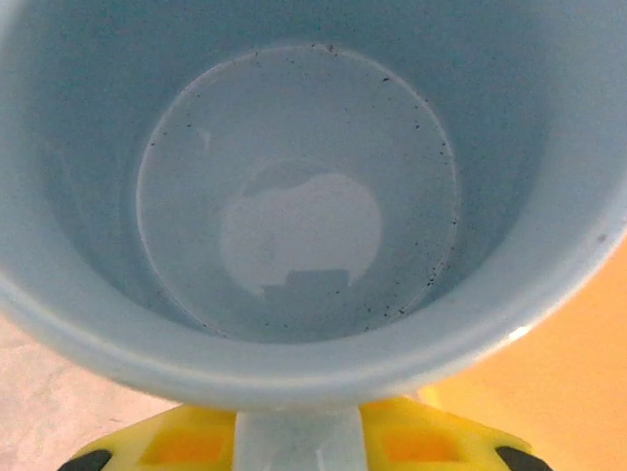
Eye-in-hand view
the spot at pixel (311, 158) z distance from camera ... 113 millimetres
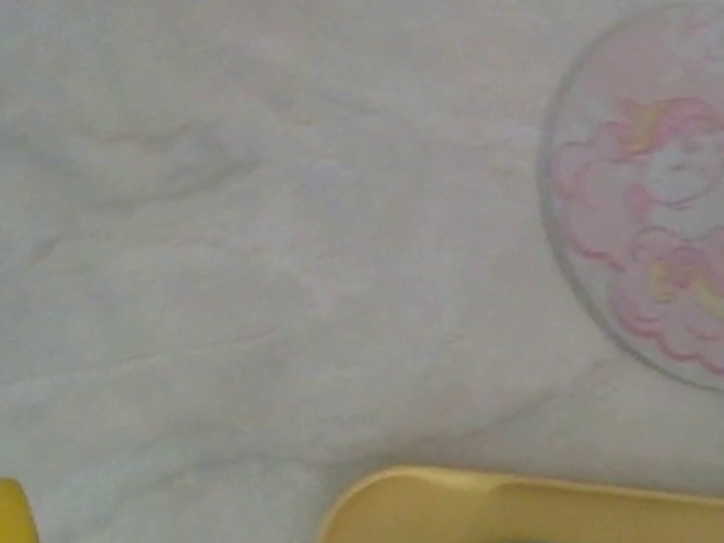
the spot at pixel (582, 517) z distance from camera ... 323 millimetres
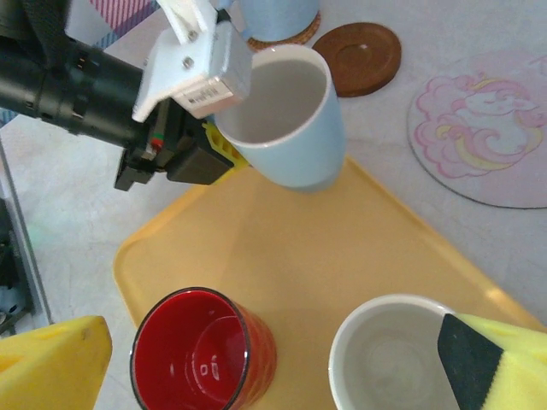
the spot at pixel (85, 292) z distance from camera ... 373 millimetres
